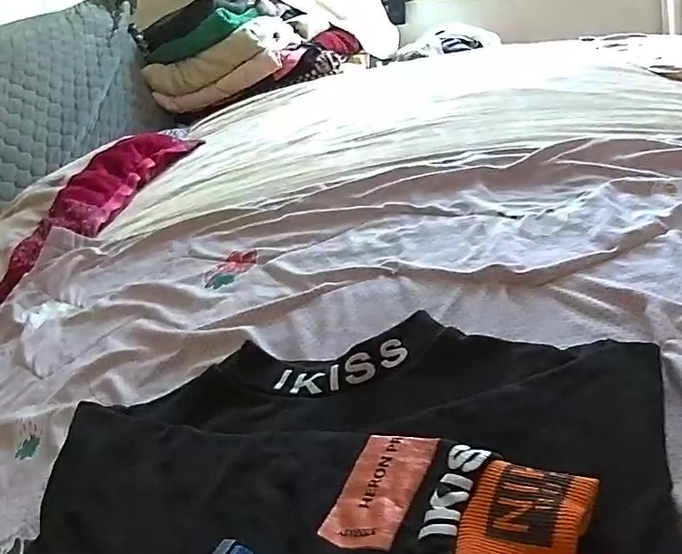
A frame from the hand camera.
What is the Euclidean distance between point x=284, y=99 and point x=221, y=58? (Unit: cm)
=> Around 47.1 cm, point to point.
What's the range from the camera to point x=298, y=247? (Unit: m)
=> Somewhere near 0.577 m.
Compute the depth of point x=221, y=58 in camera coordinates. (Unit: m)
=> 1.831 m.
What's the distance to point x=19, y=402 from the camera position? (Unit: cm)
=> It's 50.8 cm away.
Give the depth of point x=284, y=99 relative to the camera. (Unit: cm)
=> 154.5 cm, roughly.
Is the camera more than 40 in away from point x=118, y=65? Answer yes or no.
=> yes
